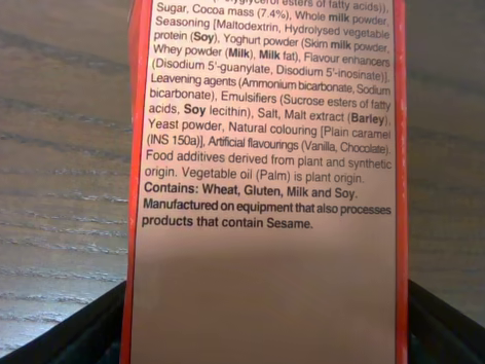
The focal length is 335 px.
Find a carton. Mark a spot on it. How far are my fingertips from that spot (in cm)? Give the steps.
Where the fingertips would meet: at (259, 306), depth ≈ 9.5 cm
Carton: at (269, 154), depth ≈ 7.3 cm
Ahead = object depth - fingertip depth = 7.3 - 9.5 = -2.2 cm
Right of the fingertips ≈ 0.2 cm
Down from the fingertips ≈ -4.1 cm
Distance = √(ahead² + right² + down²) = √((-2.2)² + 0.2² + (-4.1)²) = 4.7 cm
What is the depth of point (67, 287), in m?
0.107
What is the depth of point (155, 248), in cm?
6.9
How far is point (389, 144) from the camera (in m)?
0.075
